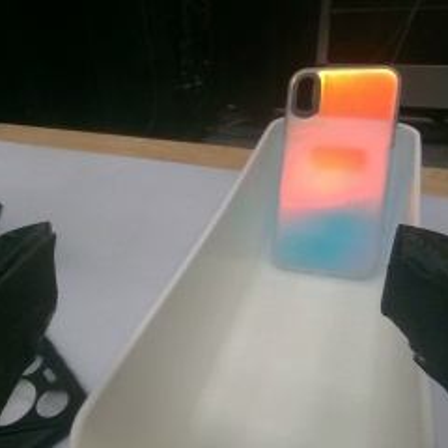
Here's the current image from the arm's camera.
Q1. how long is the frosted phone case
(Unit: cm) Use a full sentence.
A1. A ruler laid along the frosted phone case would read about 14.4 cm.

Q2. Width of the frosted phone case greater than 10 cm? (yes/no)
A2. no

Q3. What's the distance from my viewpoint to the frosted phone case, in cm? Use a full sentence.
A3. Looking through the camera, the frosted phone case is about 28.1 cm away.

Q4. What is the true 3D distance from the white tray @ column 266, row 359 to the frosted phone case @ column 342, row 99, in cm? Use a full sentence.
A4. A string stretched from the white tray @ column 266, row 359 to the frosted phone case @ column 342, row 99 would measure 18.2 cm.

